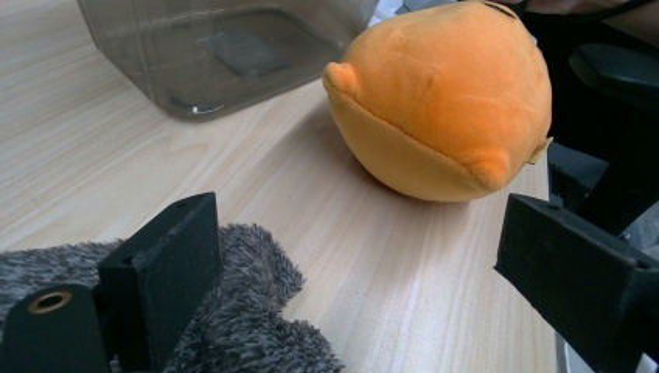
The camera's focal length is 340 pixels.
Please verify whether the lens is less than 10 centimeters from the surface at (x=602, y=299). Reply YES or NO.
YES.
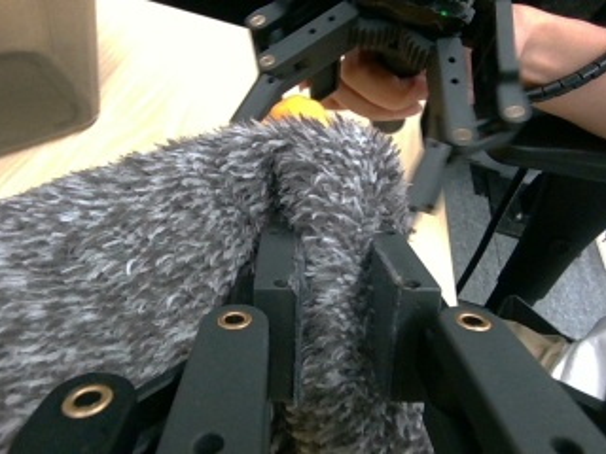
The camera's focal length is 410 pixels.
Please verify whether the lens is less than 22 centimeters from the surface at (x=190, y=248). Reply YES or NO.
YES.
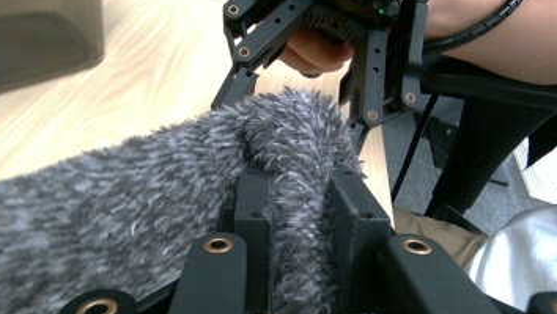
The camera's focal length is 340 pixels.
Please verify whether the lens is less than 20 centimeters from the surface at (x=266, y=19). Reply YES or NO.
YES.
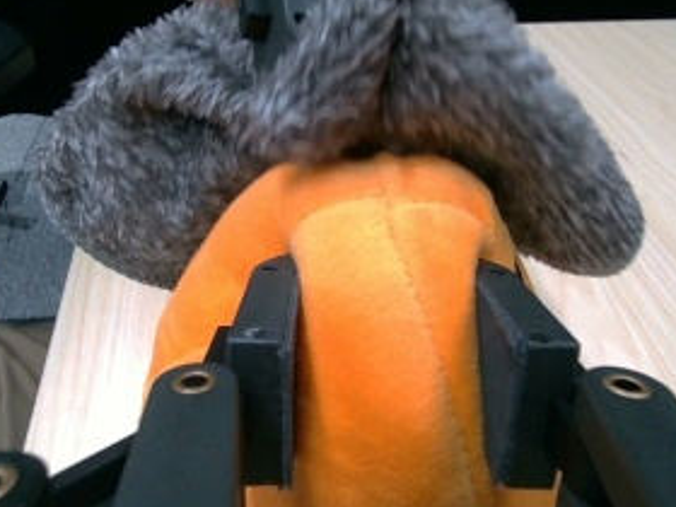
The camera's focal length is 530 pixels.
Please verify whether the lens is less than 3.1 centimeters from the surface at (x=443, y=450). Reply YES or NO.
NO.
